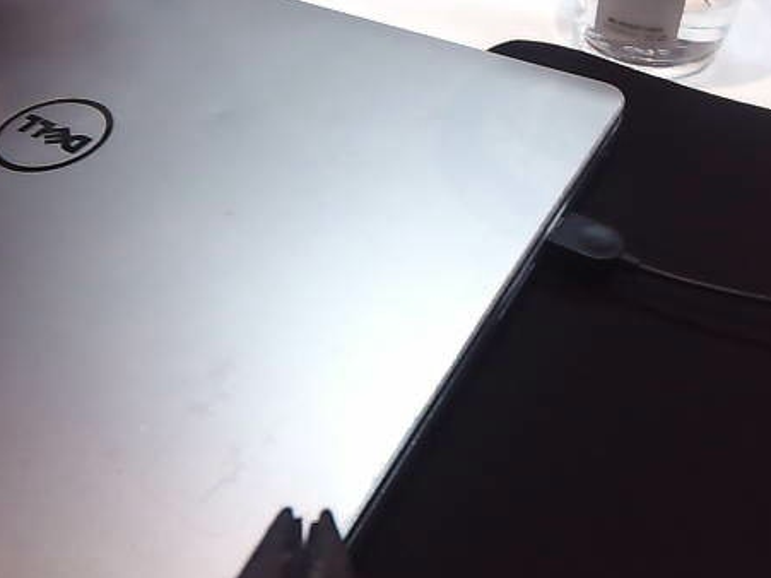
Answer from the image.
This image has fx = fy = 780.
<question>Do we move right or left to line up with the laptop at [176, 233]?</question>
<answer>Left.</answer>
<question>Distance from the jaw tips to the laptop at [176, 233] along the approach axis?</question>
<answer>129 mm.</answer>
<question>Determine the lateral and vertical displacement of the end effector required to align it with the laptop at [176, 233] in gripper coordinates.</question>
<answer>Left: 53 mm, down: 34 mm.</answer>
